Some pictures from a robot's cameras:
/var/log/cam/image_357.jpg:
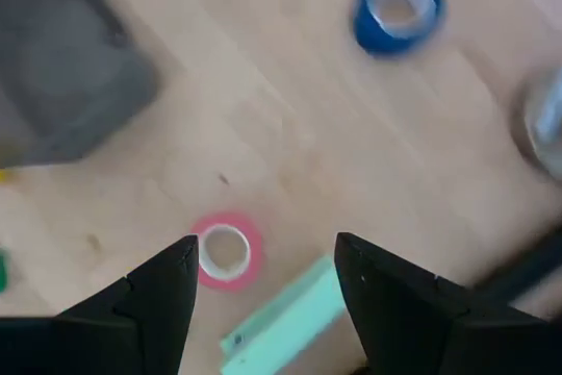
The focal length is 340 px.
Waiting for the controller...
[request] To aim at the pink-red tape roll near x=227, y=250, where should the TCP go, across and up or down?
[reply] Shift 1.6 cm to the left and 9.4 cm down.
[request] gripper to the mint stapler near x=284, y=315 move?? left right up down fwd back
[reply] 2.7 cm to the right, 11.7 cm down and 10.4 cm forward in the hand's frame.
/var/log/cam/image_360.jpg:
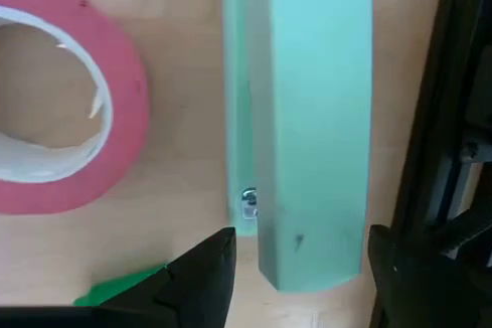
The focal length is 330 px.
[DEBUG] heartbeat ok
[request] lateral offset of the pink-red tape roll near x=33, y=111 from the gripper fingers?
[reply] 8.4 cm to the left, more or less.
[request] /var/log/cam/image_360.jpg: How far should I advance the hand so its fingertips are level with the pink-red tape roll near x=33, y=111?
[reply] 0.5 cm along the approach axis.
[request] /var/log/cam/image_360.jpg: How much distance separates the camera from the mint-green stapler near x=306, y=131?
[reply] 9.2 cm.
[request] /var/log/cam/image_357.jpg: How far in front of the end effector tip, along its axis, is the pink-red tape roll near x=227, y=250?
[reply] About 15.7 cm.
